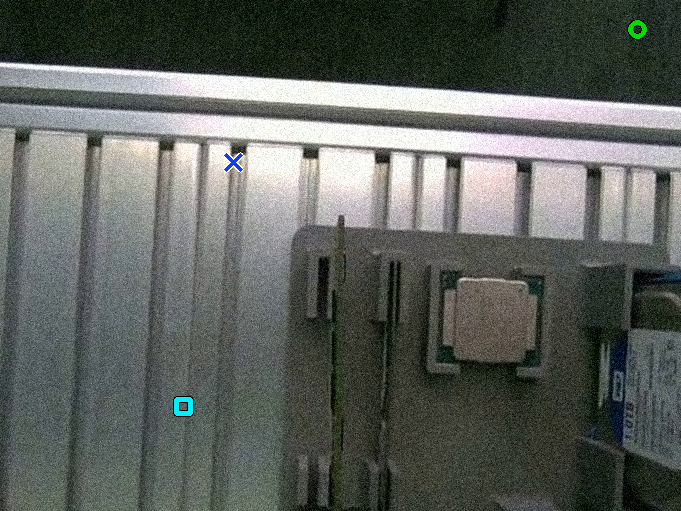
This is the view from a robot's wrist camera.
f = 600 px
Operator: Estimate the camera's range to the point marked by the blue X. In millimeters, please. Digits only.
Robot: 339
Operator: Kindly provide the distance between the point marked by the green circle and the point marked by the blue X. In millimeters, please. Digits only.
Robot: 1222
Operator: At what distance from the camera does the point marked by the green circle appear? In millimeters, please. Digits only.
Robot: 1283
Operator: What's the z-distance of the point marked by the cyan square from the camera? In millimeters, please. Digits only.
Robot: 319
